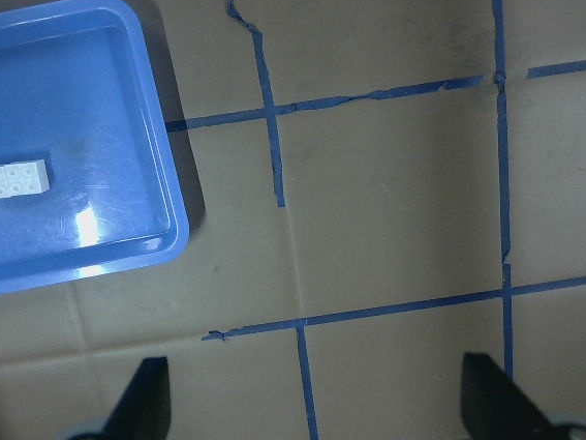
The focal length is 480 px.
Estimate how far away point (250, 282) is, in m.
0.535
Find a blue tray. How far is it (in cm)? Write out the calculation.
Position in the image: (49, 82)
Edge pixels: (18, 11), (69, 279)
Size in pixels = sqrt((69 - 18)**2 + (279 - 11)**2) = 273 px
Real size ~ 26.4 cm
Depth = focal length * real size / size in pixels = 480 * 26.4 / 273 = 46.4 cm
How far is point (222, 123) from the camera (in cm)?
49.3
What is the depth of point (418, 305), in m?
0.547
